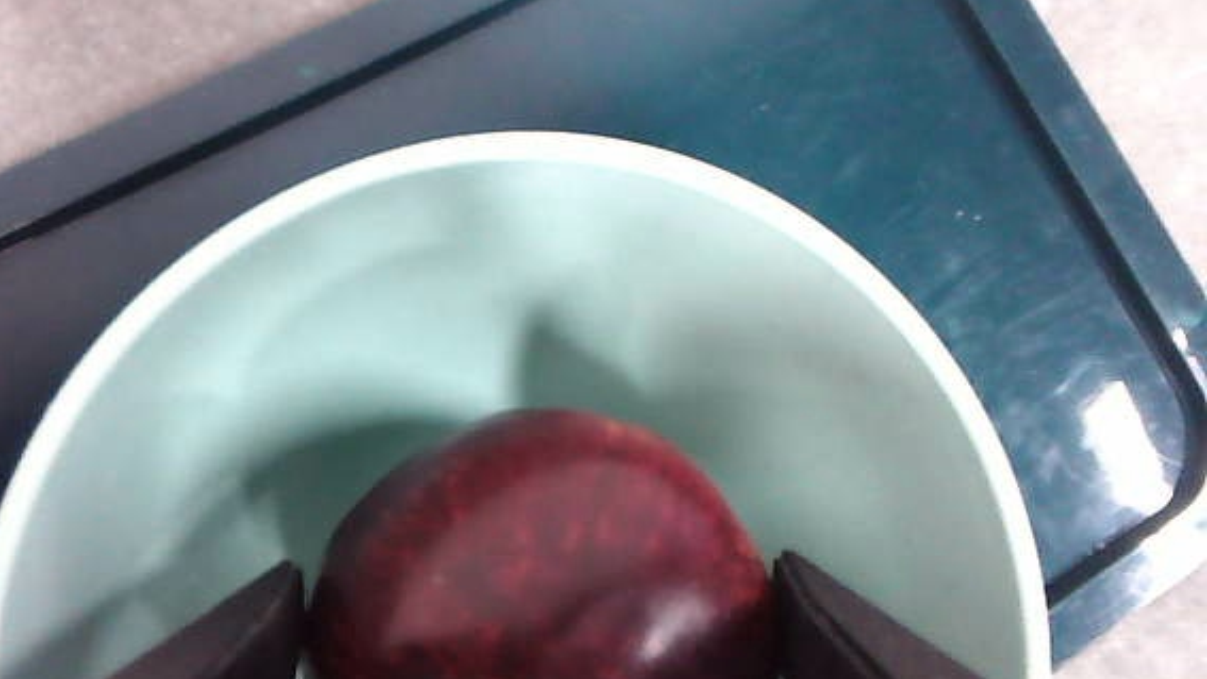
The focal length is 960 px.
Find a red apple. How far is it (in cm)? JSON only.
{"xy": [541, 665], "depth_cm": 10.0}
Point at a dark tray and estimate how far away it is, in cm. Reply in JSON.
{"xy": [803, 20], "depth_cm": 18.7}
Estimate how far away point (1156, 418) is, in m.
0.186
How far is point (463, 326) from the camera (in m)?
0.153
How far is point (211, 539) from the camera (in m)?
0.143
